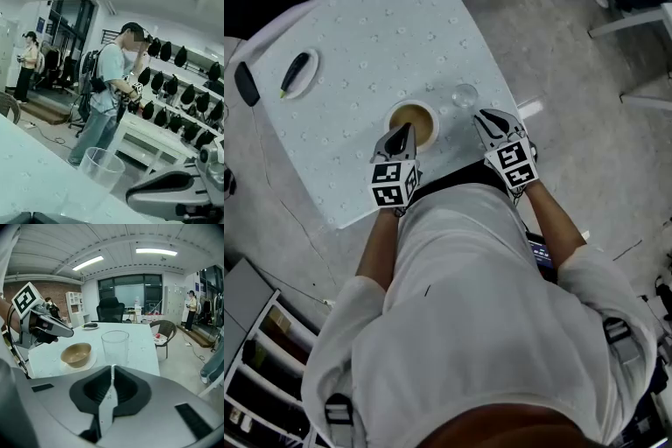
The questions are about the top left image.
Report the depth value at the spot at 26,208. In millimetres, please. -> I'd estimate 192 millimetres.
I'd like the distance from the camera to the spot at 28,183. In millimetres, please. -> It's 247 millimetres away.
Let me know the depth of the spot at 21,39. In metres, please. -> About 3.395 metres.
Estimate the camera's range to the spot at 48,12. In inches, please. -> Somewhere near 158.5 inches.
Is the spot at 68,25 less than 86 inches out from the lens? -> No
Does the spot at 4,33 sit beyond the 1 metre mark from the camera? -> Yes
